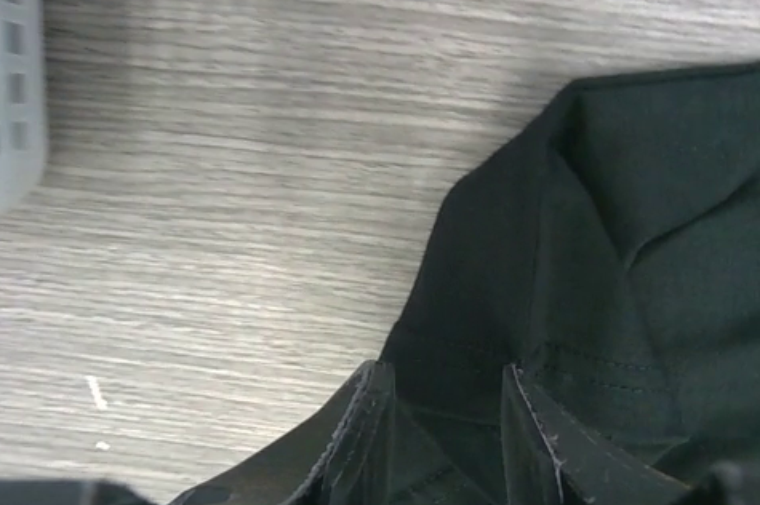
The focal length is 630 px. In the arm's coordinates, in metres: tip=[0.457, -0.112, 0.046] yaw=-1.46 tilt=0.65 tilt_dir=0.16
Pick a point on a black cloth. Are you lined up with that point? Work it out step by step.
Black cloth: at (717, 254)
Spot straight below the gripper: (449, 355)
Gap right in the image ≈ 0.068 m
Gap up in the image ≈ 0.028 m
Image right, in the arm's axes = (cos(yaw), sin(yaw)) = (cos(-1.46), sin(-1.46)) = (0.111, -0.994)
Image up, in the arm's axes = (-sin(yaw), cos(yaw)) = (0.994, 0.111)
Move = gap right × image right + gap up × image up = 0.068 × (0.111, -0.994) + 0.028 × (0.994, 0.111) = (0.035, -0.064) m
Target = tip + move = (0.457, -0.112) + (0.035, -0.064) = (0.492, -0.176) m
Length of the move = √(0.035² + (-0.064)²) = 0.073 m
Lined up (within 0.02 m)? 0.073 ≥ 0.02, so no
